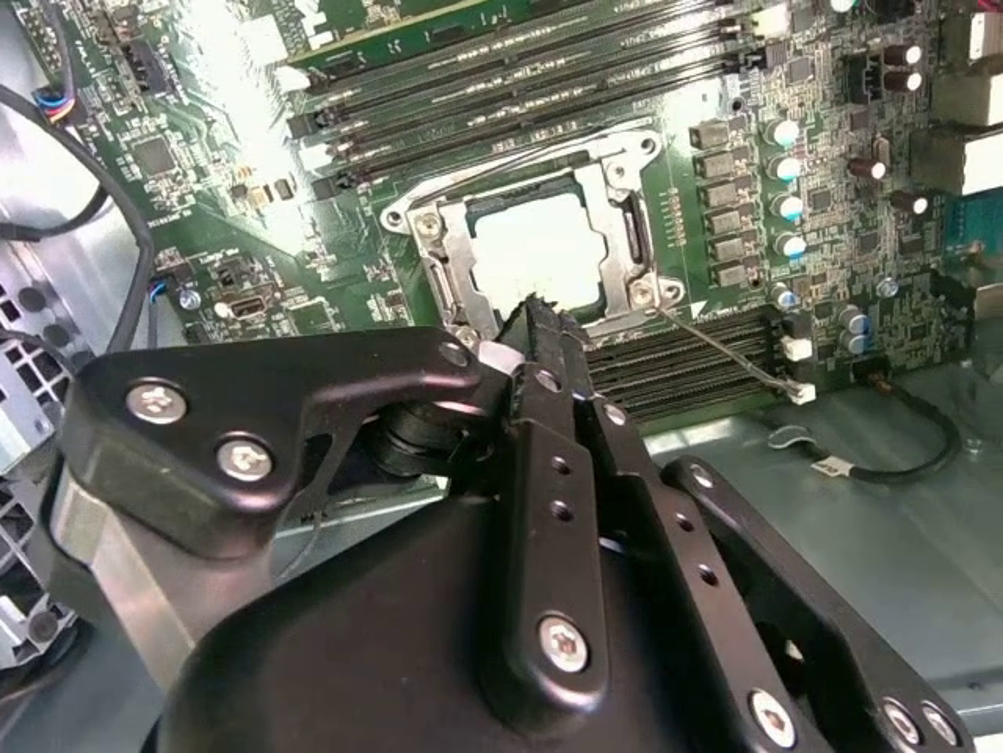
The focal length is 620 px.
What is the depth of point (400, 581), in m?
0.069
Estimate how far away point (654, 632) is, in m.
0.079
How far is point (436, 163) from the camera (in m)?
0.218
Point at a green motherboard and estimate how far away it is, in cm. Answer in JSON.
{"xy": [318, 156], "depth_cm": 20.2}
